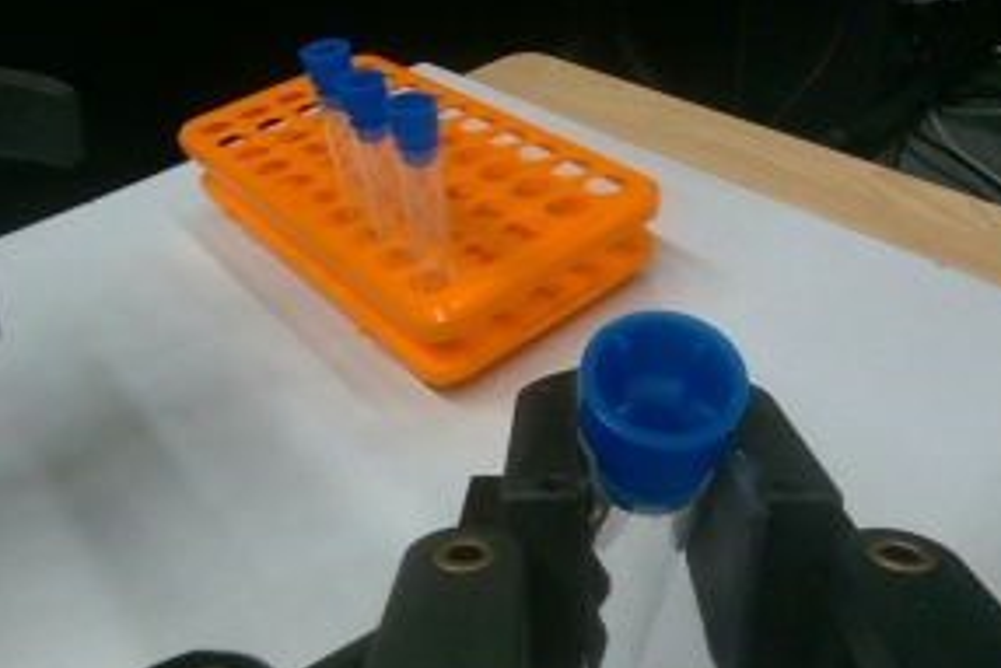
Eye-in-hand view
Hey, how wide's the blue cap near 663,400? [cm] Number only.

2

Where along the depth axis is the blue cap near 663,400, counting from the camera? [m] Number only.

0.09

